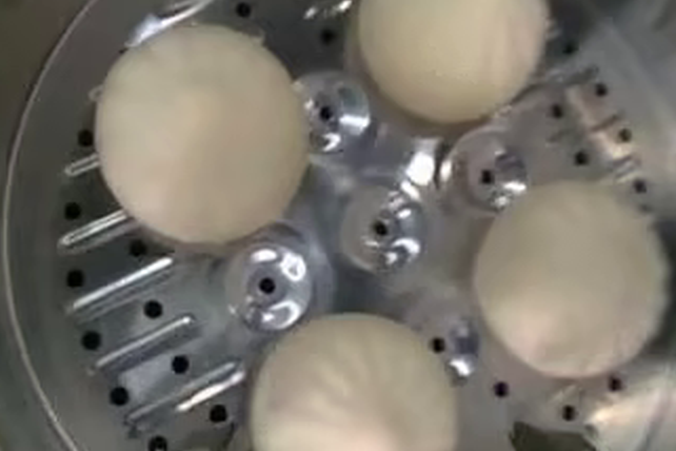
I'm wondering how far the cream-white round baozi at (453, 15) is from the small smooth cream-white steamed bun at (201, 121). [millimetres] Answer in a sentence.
As the crow flies, the small smooth cream-white steamed bun at (201, 121) to the cream-white round baozi at (453, 15) is 99 mm.

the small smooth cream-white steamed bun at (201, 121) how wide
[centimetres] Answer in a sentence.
The small smooth cream-white steamed bun at (201, 121) is roughly 6.8 cm across.

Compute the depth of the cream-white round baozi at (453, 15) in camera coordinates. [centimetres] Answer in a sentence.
Relative to the camera, the cream-white round baozi at (453, 15) sits at a depth of 24.4 cm.

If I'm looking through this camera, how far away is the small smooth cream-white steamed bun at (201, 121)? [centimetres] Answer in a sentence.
From the lens, the small smooth cream-white steamed bun at (201, 121) is about 21.2 cm away.

